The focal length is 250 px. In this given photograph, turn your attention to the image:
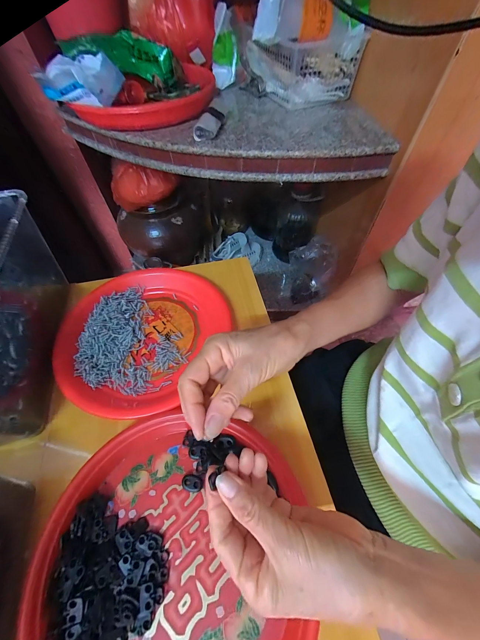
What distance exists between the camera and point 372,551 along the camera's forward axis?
0.170 m

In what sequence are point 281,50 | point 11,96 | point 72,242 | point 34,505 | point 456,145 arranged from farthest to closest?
point 72,242
point 11,96
point 281,50
point 456,145
point 34,505

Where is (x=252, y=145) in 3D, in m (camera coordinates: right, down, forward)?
(0.026, -0.357, 0.519)

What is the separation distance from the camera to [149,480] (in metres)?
0.269

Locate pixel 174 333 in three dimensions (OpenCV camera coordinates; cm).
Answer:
(-9.5, 2.0, 36.7)

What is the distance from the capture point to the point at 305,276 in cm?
99.2

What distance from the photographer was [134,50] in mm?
566

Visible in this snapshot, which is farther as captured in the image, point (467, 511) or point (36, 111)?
point (36, 111)

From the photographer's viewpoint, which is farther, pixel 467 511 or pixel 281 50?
pixel 281 50

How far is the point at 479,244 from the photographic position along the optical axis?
0.201m

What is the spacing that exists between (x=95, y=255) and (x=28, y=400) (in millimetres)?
961

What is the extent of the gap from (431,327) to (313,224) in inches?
32.69

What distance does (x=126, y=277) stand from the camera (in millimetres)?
409

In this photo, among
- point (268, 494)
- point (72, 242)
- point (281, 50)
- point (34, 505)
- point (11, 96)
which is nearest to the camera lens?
point (268, 494)

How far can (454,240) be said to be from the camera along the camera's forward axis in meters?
0.240

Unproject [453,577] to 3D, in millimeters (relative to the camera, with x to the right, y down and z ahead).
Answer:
(147, 177, 174)

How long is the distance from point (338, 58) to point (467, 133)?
336mm

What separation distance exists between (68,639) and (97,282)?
0.411 metres

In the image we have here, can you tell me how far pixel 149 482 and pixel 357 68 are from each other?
36.12 inches

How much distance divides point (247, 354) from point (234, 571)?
0.488 feet

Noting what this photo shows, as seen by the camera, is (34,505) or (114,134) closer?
(34,505)

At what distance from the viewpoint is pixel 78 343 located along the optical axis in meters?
0.351

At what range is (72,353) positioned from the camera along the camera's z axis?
34.0cm
